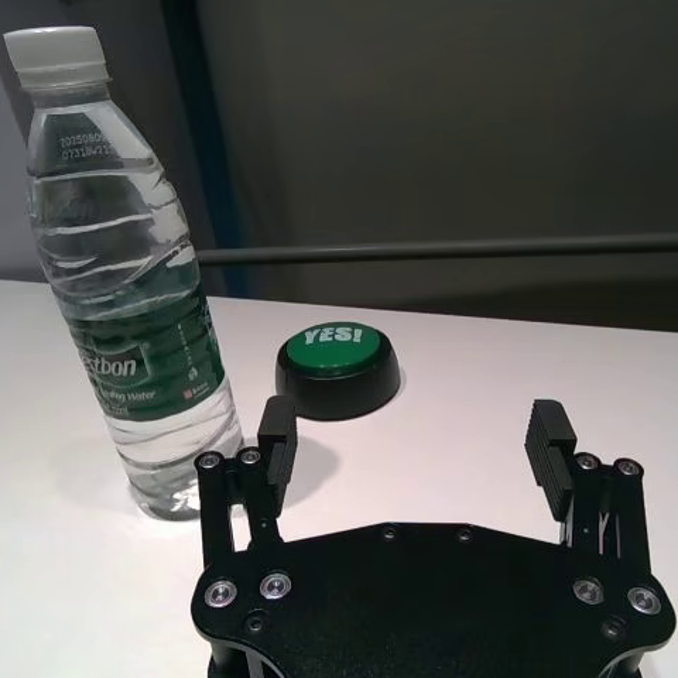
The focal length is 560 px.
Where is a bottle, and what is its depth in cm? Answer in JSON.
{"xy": [108, 218], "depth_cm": 21.5}
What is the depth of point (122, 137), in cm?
21.4
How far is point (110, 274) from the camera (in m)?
0.222
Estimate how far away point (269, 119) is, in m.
0.895
